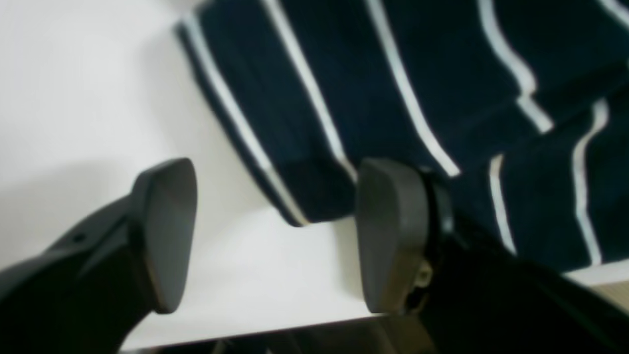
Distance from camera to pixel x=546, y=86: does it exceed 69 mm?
Yes
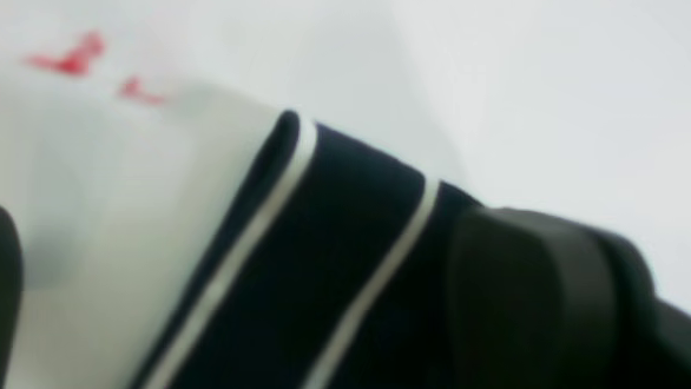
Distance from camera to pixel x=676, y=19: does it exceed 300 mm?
No
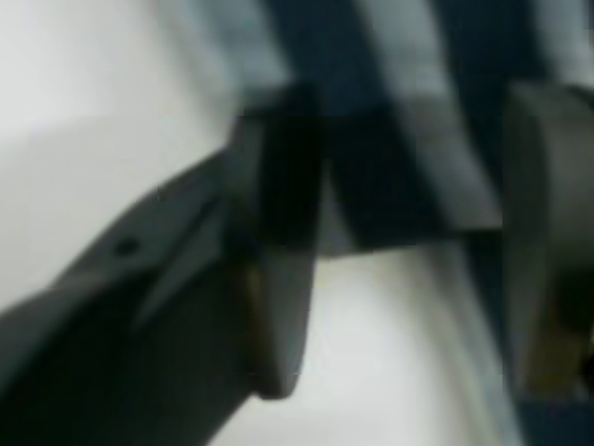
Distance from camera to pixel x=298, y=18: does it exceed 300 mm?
No
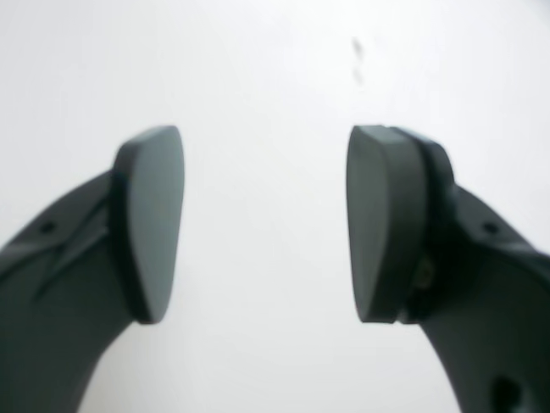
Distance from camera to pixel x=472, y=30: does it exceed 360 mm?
No
